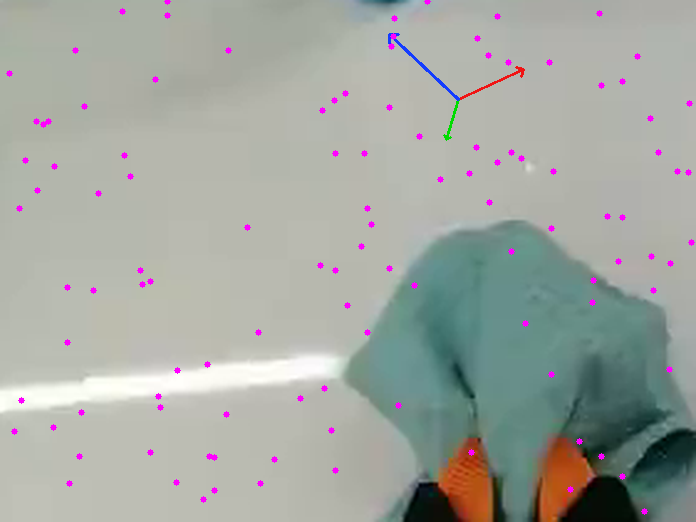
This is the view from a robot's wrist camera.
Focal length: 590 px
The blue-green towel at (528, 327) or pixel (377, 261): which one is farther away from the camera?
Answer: pixel (377, 261)
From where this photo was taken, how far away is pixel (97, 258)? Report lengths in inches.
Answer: 15.3 inches
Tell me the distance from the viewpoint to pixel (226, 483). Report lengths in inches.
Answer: 11.1 inches
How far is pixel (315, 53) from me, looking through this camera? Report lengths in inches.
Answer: 16.1 inches
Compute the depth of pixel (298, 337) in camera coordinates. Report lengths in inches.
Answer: 12.1 inches
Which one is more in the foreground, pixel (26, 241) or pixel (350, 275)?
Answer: pixel (350, 275)
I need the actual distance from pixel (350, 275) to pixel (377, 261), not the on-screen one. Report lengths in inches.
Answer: 0.6 inches
